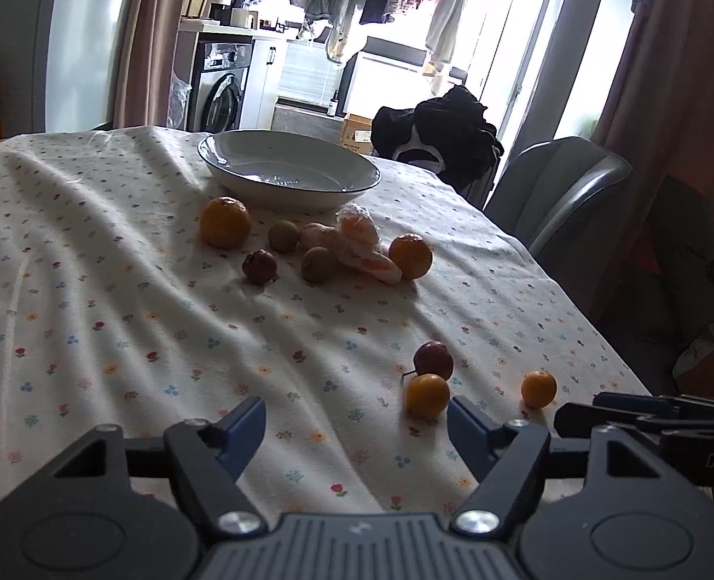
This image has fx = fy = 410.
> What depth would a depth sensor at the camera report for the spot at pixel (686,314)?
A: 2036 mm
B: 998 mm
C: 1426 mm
B
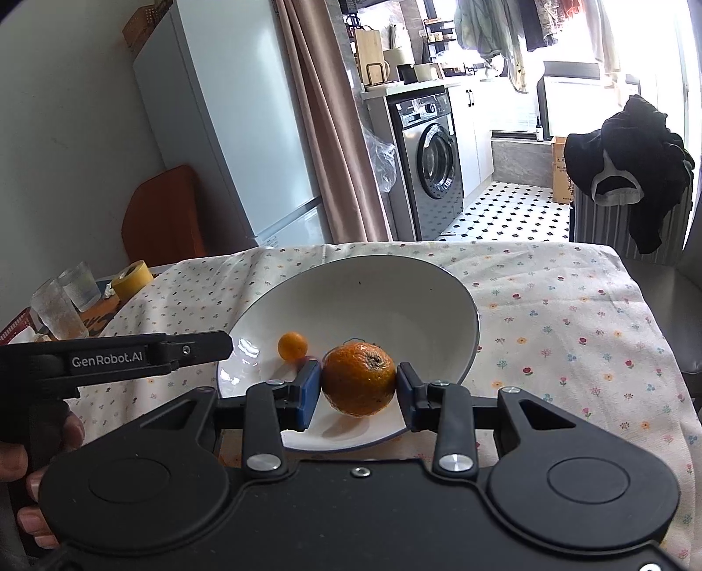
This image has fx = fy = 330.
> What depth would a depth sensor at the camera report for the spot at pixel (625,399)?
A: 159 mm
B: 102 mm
A
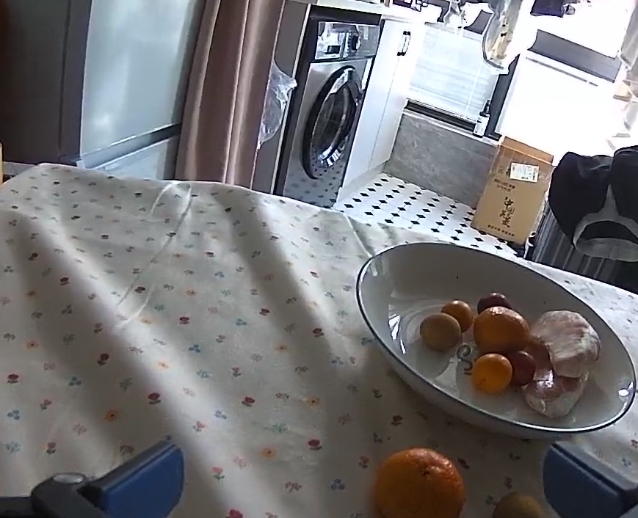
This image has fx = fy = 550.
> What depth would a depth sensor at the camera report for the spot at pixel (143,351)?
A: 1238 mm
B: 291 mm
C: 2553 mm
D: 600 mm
B
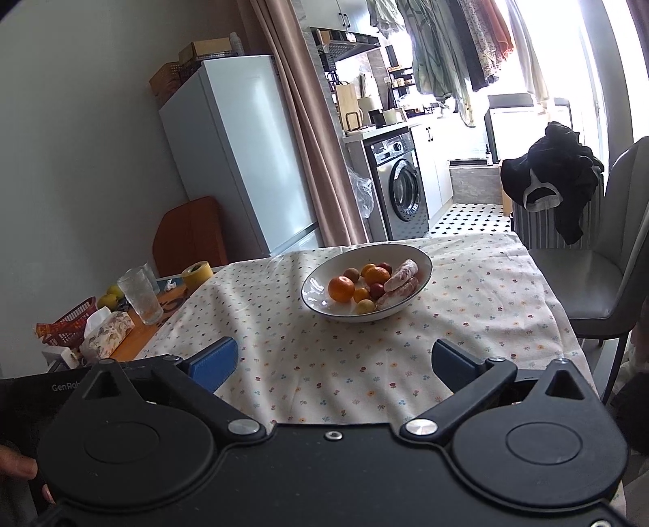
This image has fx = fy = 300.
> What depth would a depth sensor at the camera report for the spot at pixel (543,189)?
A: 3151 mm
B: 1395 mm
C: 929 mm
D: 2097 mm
C
